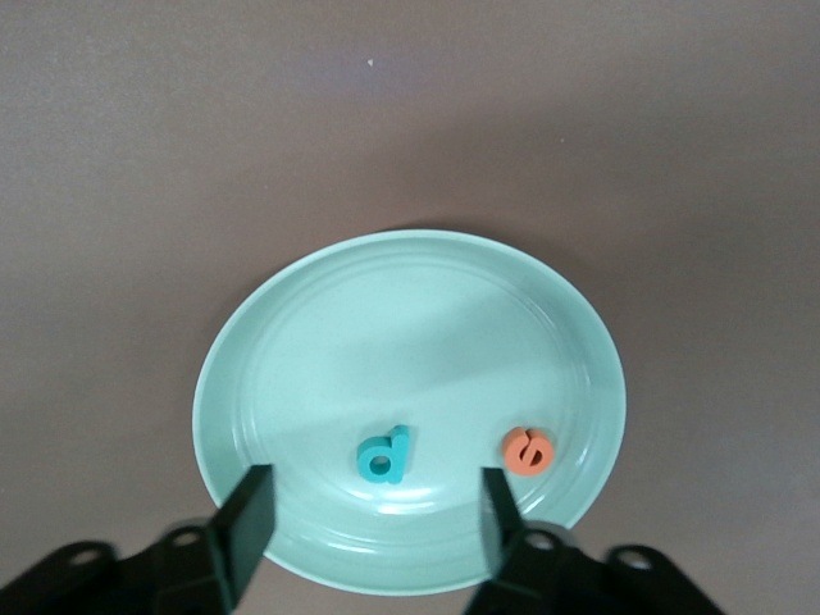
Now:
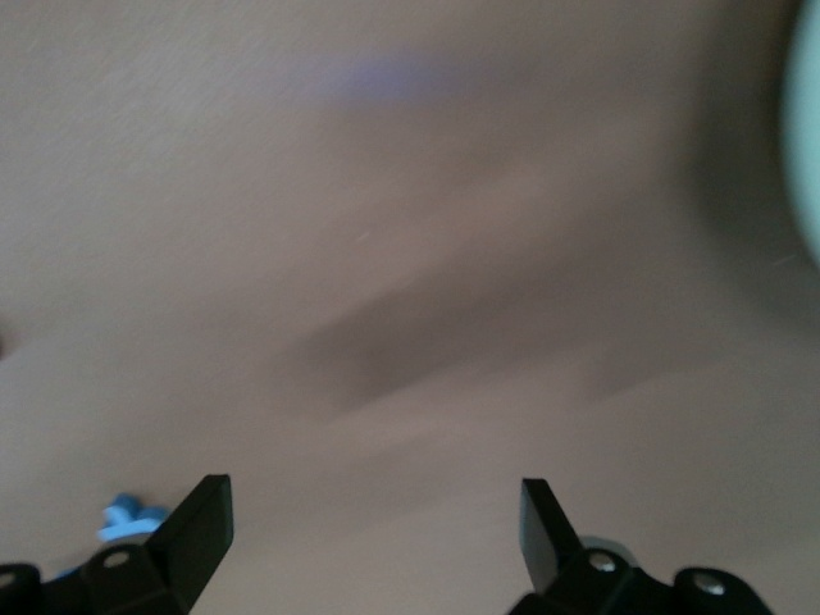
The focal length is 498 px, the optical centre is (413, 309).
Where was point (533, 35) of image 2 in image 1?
[81, 366]
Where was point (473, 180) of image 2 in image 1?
[49, 437]
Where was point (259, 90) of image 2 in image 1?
out of view
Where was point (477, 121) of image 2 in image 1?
[48, 405]
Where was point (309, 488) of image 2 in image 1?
out of view
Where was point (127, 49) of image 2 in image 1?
out of view
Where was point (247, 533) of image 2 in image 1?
out of view
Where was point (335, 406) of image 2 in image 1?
out of view
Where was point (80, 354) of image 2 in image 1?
out of view
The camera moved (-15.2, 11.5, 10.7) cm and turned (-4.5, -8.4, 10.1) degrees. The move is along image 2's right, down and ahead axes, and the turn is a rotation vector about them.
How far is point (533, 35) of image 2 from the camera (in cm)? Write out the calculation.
Match in image 1: (81, 366)
Lens distortion: small
Corrected for the turn = (81, 366) rotated by (4.5, 8.4, -10.1) degrees = (190, 370)
Shift in x = 190 - 533 = -343 px
Pixels from centre = 190 - 413 = -223 px
Depth = (focal length × move right - pixels from centre × move ahead) / shift = (498 × (-15.2) - (-223) × 10.7) / (-343) = (-7569.6 - (-2386.1)) / (-343) = -5183.5 / (-343) = 15.1 cm
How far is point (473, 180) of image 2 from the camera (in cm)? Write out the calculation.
Match in image 1: (49, 437)
Lens distortion: small
Corrected for the turn = (49, 437) rotated by (4.5, 8.4, -10.1) degrees = (177, 436)
Shift in x = 177 - 473 = -296 px
Pixels from centre = 177 - 413 = -236 px
Depth = (focal length × move right - pixels from centre × move ahead) / shift = (498 × (-15.2) - (-236) × 10.7) / (-296) = (-7569.6 - (-2525.2)) / (-296) = -5044.4 / (-296) = 17.0 cm
